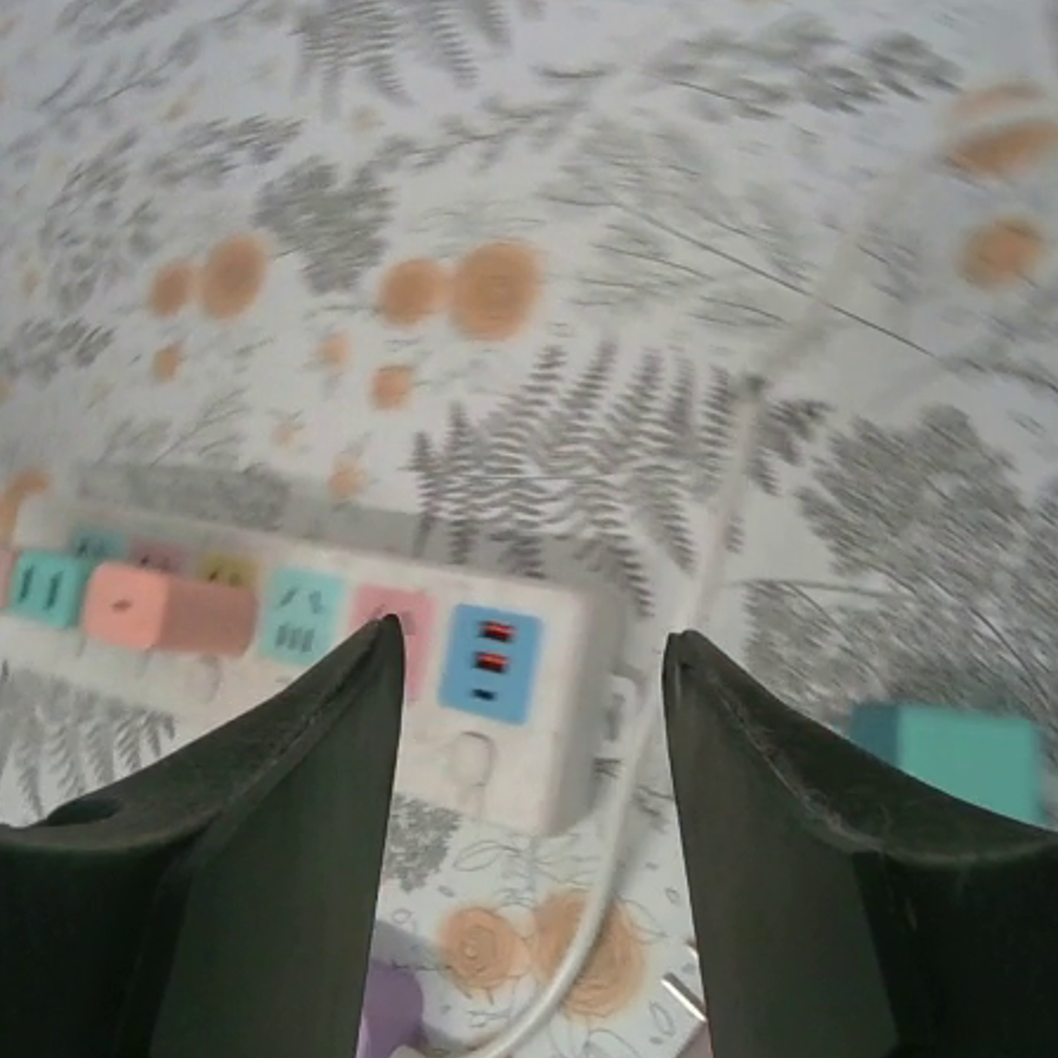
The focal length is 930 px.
Query: how long the pink plug near column 138, row 608 is?
Result: Roughly 60 millimeters.
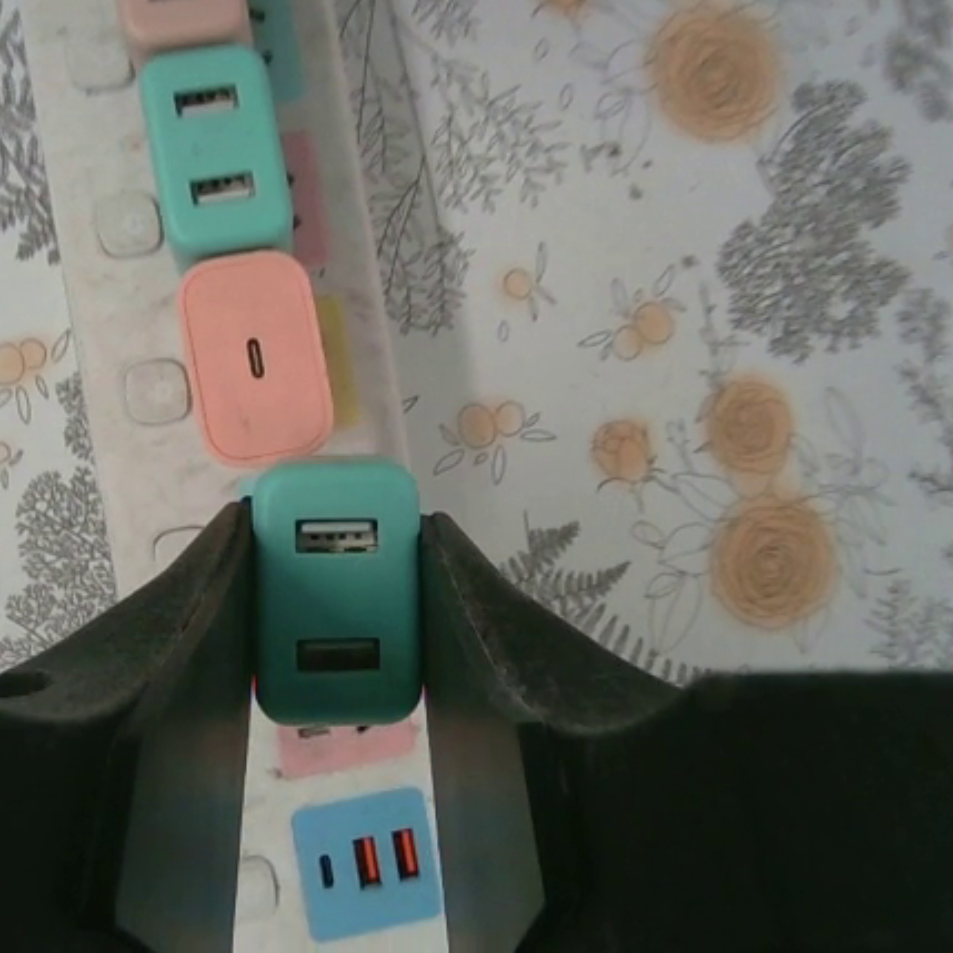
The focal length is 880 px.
Query: how long the teal two-port plug near column 209, row 118 is?
Result: Roughly 40 millimeters.
